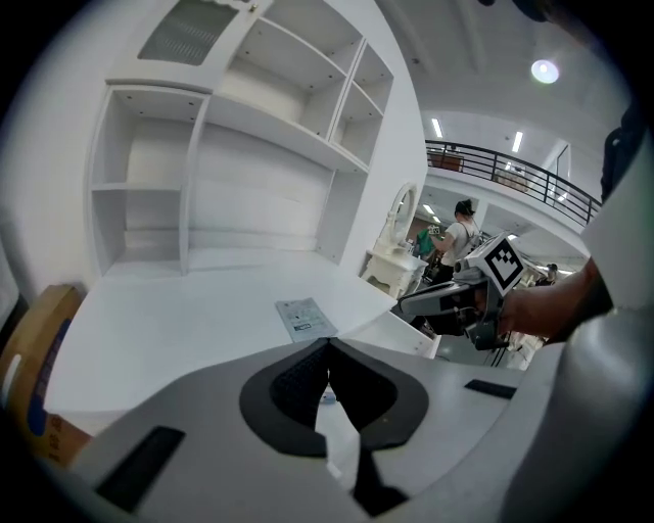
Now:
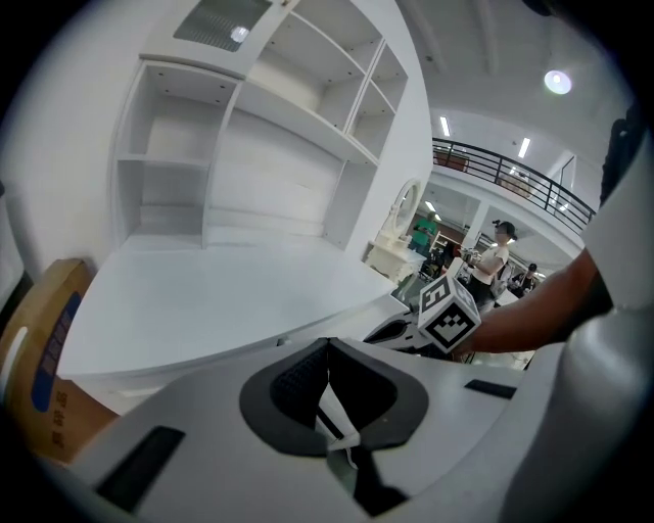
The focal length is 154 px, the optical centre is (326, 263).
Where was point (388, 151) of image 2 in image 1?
[378, 156]
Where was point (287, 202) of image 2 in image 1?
[275, 218]
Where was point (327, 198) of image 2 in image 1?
[318, 210]
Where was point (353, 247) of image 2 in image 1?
[348, 260]
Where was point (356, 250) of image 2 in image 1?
[353, 261]
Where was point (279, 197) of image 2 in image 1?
[266, 213]
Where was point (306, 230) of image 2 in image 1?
[297, 245]
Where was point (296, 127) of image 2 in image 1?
[278, 138]
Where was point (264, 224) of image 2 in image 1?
[252, 242]
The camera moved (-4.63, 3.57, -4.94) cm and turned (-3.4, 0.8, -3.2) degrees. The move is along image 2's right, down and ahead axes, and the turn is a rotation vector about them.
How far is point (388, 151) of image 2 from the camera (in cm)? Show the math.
Same point in image 1: (378, 156)
Lens distortion: too large to triangulate
Depth by eye ~ 104.4 cm
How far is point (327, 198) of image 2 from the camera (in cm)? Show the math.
Same point in image 1: (318, 210)
Lens distortion: small
Without the rotation = (318, 210) rotated by (3.4, -0.8, 3.2) degrees = (319, 199)
Disparity in x = 319 - 327 = -8 px, too small to triangulate
Depth by eye ~ 92.3 cm
